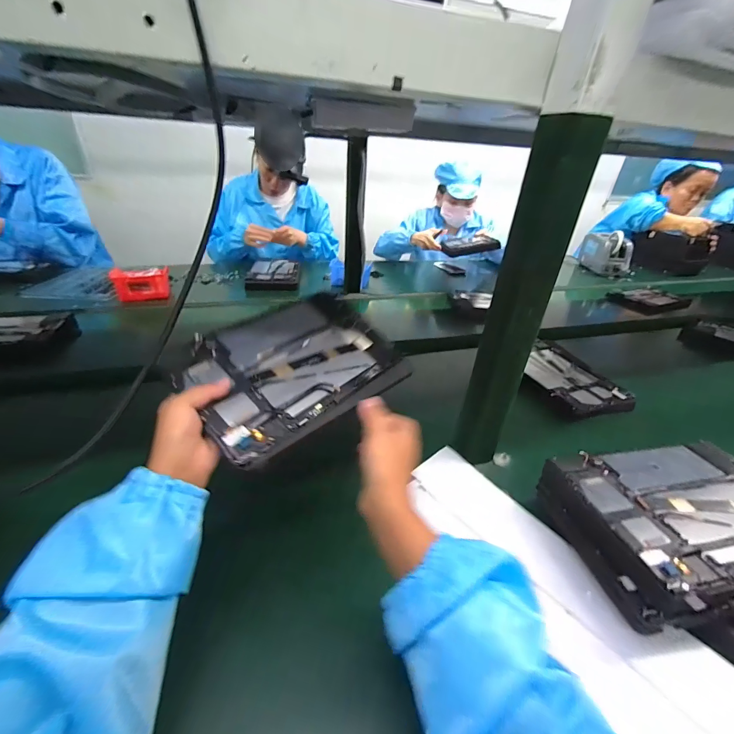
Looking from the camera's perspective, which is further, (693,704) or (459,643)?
(693,704)

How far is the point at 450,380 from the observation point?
0.661 metres

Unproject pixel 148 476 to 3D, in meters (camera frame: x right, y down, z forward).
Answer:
(-0.169, 0.084, 0.270)

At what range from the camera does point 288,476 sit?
1.473 ft

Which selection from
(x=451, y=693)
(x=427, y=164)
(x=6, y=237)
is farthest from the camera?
(x=427, y=164)

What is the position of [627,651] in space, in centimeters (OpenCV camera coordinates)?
(22.9, 25.1, 30.8)

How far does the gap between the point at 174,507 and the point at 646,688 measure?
1.344ft

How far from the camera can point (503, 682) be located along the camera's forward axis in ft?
0.674

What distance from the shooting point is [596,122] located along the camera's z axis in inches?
11.21

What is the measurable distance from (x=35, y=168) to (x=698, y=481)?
171.4 centimetres

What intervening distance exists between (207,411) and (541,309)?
13.76 inches

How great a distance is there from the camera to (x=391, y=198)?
1431mm

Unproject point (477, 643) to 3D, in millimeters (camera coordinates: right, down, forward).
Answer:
(70, 175, 221)

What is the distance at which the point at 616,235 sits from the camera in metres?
1.349

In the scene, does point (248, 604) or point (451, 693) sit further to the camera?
point (248, 604)

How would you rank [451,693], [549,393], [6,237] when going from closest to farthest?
1. [451,693]
2. [549,393]
3. [6,237]

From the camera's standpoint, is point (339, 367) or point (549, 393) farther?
point (549, 393)

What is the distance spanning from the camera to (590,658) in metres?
0.305

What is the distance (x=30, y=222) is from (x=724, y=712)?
1.665m

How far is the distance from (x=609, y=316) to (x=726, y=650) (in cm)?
144.6

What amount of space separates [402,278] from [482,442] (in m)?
1.203

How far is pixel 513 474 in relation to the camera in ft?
2.135

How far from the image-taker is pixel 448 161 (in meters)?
1.381
